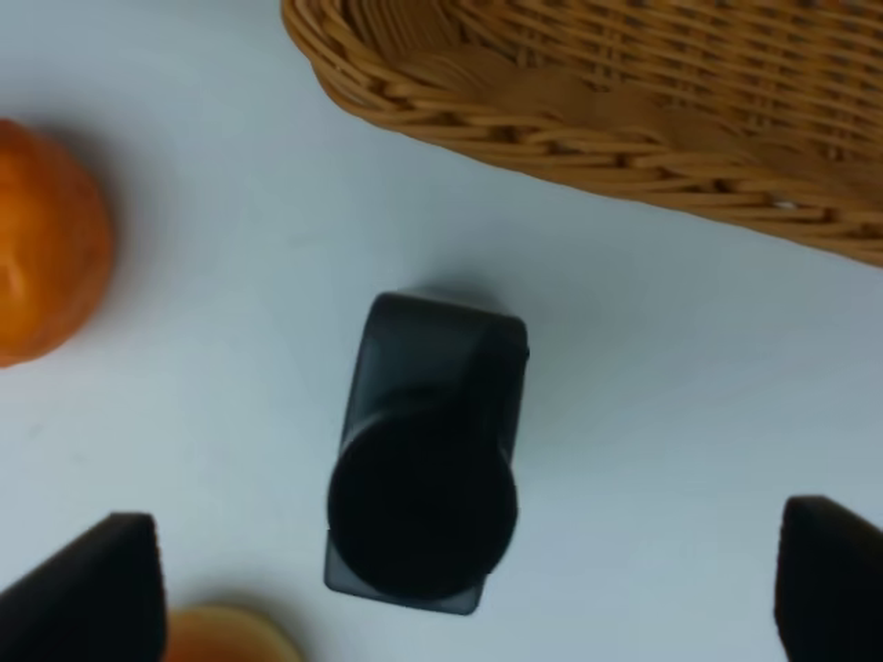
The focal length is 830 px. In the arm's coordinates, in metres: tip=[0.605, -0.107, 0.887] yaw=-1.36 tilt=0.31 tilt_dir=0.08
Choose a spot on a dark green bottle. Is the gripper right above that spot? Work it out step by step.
Dark green bottle: at (425, 457)
Where the gripper would land: (462, 507)
Gap right in the image ~ -0.006 m
Gap up in the image ~ 0.009 m
Image right, in the arm's axes = (cos(yaw), sin(yaw)) = (cos(-1.36), sin(-1.36)) = (0.209, -0.978)
Image up, in the arm's axes = (-sin(yaw), cos(yaw)) = (0.978, 0.209)
Move = gap right * image right + gap up * image up = -0.006 * (0.209, -0.978) + 0.009 * (0.978, 0.209) = (0.008, 0.008) m
Target = tip + move = (0.605, -0.107) + (0.008, 0.008) = (0.613, -0.099) m
Distance to move = sqrt(0.008**2 + 0.008**2) = 0.011 m
Lined up (within 0.02 m)? 0.011 < 0.02, so yes
